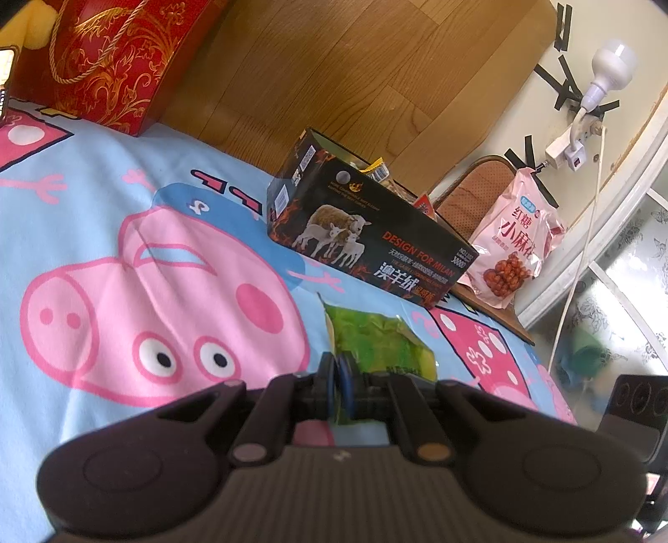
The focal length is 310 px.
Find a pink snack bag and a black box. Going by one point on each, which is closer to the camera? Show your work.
Pink snack bag: at (520, 230), depth ~ 44.0 cm
Black box: at (318, 196), depth ~ 22.7 cm
Depths: 22.7 < 44.0
Closer to the camera: black box
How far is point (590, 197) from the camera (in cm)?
55.9
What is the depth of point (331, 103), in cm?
35.7
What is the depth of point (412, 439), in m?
0.063
